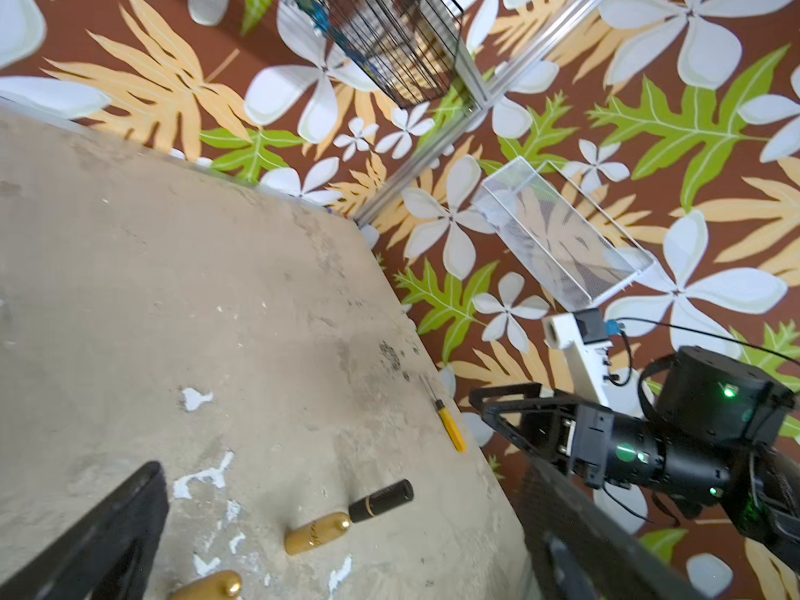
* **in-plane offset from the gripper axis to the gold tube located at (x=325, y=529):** 2.0 centimeters left / 22.9 centimeters down.
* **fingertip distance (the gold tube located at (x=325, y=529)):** 26.0 centimeters.
